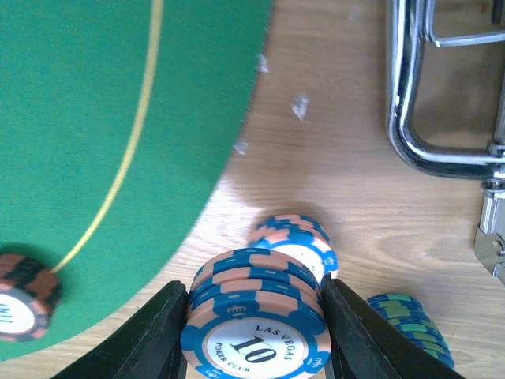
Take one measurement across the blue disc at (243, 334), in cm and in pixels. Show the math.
Real span ≈ 3.7 cm
Opposite edges: (181, 334), (328, 334)
Span in the image = 328 - 181 = 147 px
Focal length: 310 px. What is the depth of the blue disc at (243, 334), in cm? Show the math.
Depth = focal length × real span / span in the image = 310 × 3.7 / 147 = 7.8 cm
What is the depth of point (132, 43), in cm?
10.4
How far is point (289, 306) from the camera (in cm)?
7.3
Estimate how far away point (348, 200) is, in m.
0.131
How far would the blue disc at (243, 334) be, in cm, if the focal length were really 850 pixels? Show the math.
Depth = focal length × real span / span in the image = 850 × 3.7 / 147 = 21.4 cm
